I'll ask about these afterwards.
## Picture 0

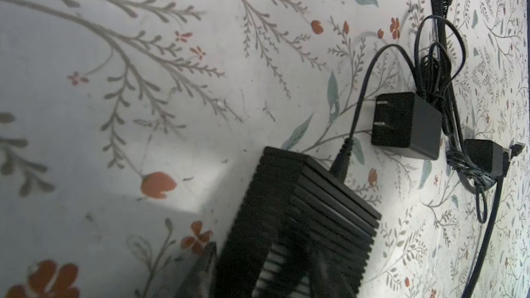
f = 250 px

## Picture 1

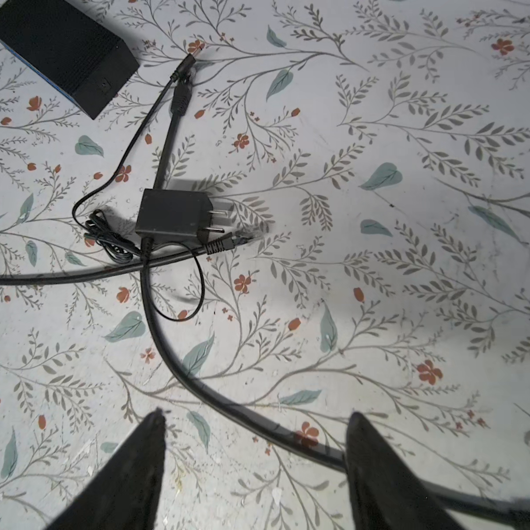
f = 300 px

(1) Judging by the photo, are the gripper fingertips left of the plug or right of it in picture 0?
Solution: left
